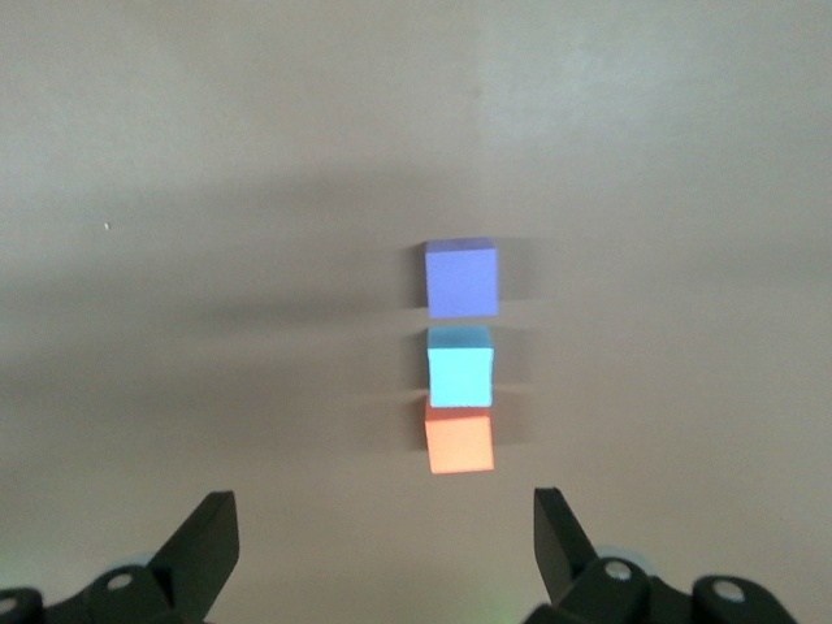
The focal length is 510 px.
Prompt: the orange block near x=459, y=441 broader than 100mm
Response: no

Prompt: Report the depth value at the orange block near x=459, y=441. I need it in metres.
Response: 0.50m

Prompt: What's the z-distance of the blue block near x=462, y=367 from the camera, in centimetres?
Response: 47cm

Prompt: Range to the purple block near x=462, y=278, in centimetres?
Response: 44cm

